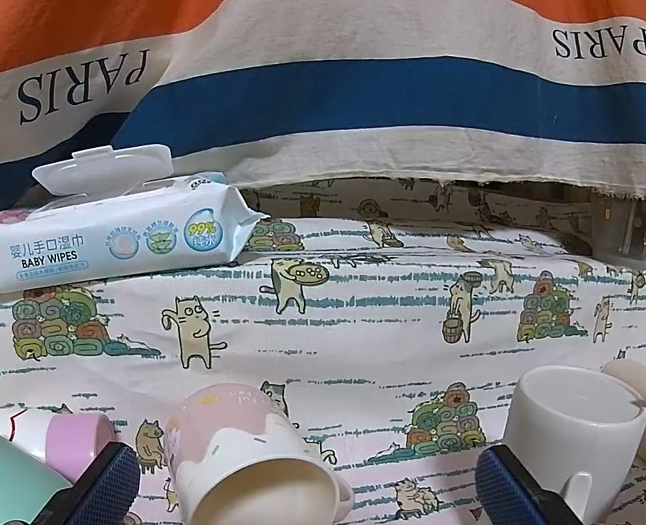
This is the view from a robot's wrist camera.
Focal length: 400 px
Which sits in front relative to the camera, the spot at pixel x=449, y=429 or the spot at pixel x=216, y=505?
A. the spot at pixel x=216, y=505
B. the spot at pixel x=449, y=429

A.

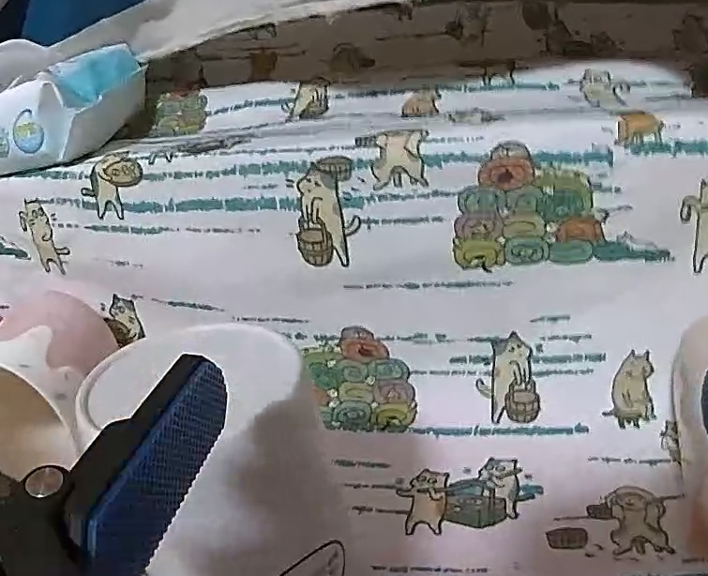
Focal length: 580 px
Which sits in front relative to the camera, the spot at pixel x=151, y=305 or the spot at pixel x=403, y=265?
A. the spot at pixel x=151, y=305
B. the spot at pixel x=403, y=265

B.

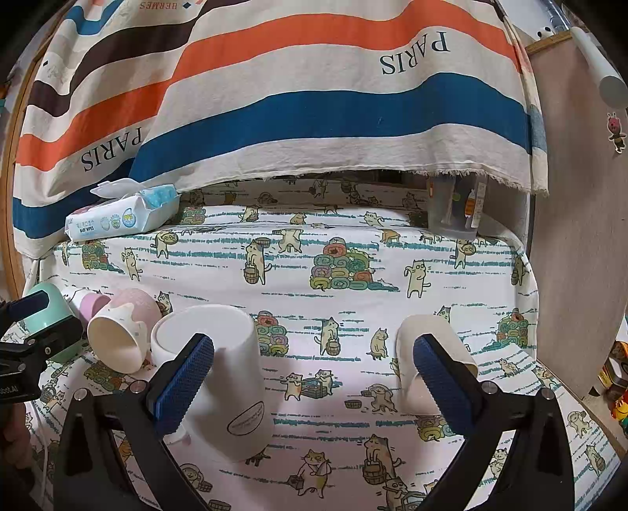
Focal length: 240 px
Which sits in front relative to the camera, the spot at pixel x=130, y=145 or the spot at pixel x=139, y=382?
A. the spot at pixel x=139, y=382
B. the spot at pixel x=130, y=145

A.

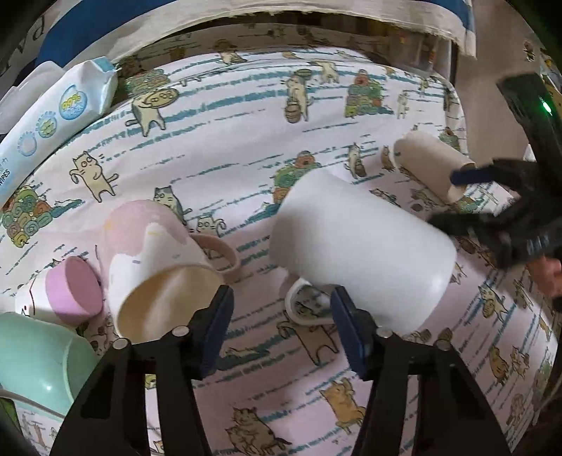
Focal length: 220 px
Which sits in front relative to the camera, the spot at pixel x=294, y=415 or the spot at pixel x=324, y=51?
A. the spot at pixel x=324, y=51
B. the spot at pixel x=294, y=415

B.

